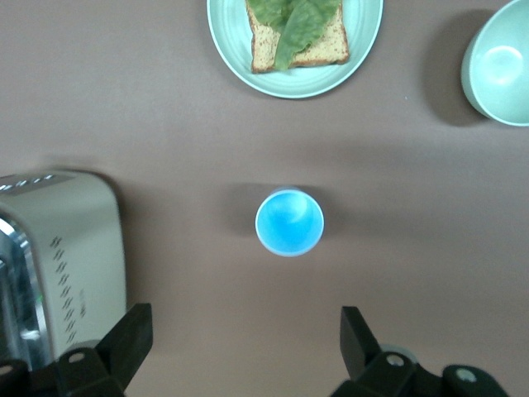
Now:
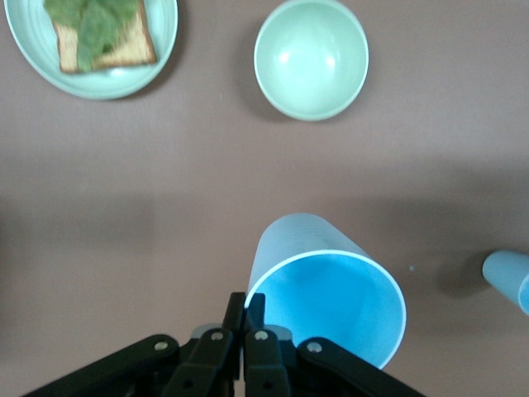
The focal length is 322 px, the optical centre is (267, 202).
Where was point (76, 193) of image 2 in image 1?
[244, 193]
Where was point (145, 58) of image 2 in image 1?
[341, 57]
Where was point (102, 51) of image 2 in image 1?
[302, 50]
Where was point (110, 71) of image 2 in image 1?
[297, 71]
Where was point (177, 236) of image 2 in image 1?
[339, 240]
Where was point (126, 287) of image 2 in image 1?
[281, 288]
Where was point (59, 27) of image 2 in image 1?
[256, 25]
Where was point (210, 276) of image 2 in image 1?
[367, 281]
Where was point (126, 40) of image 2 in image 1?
[322, 39]
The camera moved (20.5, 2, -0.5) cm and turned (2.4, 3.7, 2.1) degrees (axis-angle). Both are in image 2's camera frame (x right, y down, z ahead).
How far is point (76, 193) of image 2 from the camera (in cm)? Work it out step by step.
Same point in image 1: (244, 193)
Lens distortion: small
Corrected for the turn = (244, 193) rotated by (-2.4, -3.7, -2.1) degrees = (223, 208)
Shift in x = 223 − 76 = 147 px
Pixels from centre = 223 − 267 = -44 px
Depth = (focal length × move right − pixels from centre × move ahead) / shift = (322 × 20.5 − (-44) × (-0.5)) / 147 = (6601 − 22) / 147 = 6579 / 147 = 44.8 cm
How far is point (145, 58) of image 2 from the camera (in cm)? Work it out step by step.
Same point in image 1: (341, 57)
Lens distortion: small
Corrected for the turn = (341, 57) rotated by (-2.4, -3.7, -2.1) degrees = (313, 72)
Shift in x = 313 − 145 = 168 px
Pixels from centre = 313 − 267 = 46 px
Depth = (focal length × move right − pixels from centre × move ahead) / shift = (322 × 20.5 − 46 × (-0.5)) / 168 = (6601 − (-23)) / 168 = 6624 / 168 = 39.4 cm
